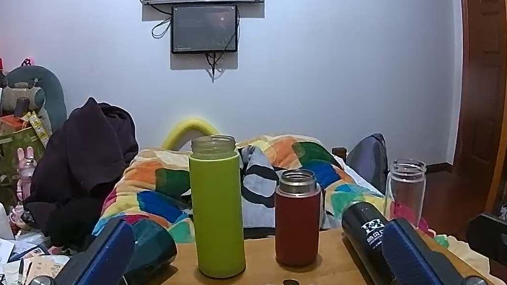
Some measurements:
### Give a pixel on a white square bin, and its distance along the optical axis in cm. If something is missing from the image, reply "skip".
skip

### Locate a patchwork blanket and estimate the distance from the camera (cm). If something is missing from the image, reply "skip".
column 161, row 181, 88 centimeters

